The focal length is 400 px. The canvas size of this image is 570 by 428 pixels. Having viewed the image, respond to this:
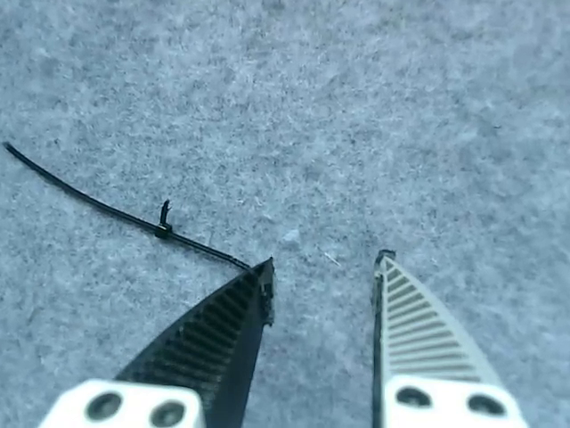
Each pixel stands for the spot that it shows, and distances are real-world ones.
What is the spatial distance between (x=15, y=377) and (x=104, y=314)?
1.96 inches

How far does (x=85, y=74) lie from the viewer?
150 mm

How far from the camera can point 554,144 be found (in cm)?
11.6

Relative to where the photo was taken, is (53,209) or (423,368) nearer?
(423,368)

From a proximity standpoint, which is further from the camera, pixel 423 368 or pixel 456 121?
pixel 456 121

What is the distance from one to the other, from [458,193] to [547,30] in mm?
53

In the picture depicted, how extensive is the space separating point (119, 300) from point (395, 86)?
0.121 metres

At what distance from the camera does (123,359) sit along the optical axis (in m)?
0.148

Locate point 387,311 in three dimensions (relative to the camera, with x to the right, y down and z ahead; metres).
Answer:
(0.027, 0.025, 0.103)

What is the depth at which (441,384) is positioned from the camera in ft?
0.250

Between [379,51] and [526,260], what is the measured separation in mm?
77

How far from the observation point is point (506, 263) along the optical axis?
0.119m

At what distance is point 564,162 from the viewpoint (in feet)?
0.379

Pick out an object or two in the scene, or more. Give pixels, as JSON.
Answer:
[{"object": "thin black cable tie", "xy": [125, 214]}]

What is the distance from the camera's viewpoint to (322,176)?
0.131 meters

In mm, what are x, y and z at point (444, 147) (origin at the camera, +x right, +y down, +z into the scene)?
(49, -20, 122)

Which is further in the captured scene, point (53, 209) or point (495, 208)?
point (53, 209)

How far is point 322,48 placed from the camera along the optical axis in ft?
0.426
